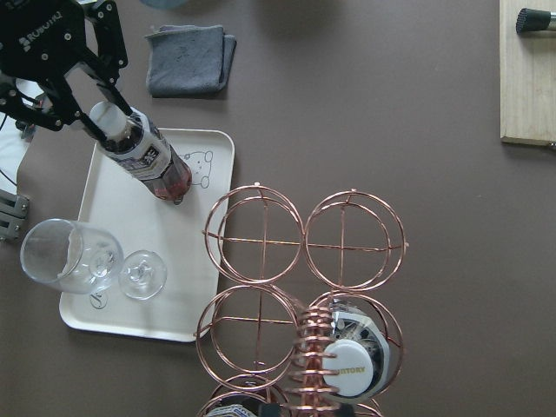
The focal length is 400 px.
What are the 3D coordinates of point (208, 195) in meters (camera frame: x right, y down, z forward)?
(-0.102, -0.023, 0.592)

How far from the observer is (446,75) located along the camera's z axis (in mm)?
600

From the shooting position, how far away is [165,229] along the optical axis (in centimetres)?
58.5

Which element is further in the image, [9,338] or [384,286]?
[9,338]

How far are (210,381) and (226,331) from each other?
6.5cm

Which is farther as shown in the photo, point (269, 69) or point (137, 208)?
point (269, 69)

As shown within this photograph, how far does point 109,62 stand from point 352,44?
0.398m

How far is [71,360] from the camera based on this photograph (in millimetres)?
551

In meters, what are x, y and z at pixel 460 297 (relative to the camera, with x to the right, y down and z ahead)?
(0.232, 0.111, 0.515)

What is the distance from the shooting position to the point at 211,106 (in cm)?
63.3

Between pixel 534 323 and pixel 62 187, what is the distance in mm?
685

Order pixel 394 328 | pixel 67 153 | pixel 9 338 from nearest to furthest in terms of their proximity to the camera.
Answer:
pixel 394 328 < pixel 9 338 < pixel 67 153

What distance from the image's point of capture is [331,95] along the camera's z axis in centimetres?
61.4

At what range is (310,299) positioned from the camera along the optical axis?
53.7cm

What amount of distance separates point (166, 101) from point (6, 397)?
48.1 centimetres

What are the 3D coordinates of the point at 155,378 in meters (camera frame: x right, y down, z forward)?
(-0.161, 0.221, 0.532)

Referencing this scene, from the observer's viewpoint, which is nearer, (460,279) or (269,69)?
(460,279)

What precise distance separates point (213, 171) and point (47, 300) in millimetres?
301

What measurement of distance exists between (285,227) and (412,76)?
29.7cm

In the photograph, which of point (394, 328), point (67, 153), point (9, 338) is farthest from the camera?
point (67, 153)

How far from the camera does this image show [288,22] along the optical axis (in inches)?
25.92

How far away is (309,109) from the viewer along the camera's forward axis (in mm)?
612

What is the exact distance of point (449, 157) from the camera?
1.857 ft
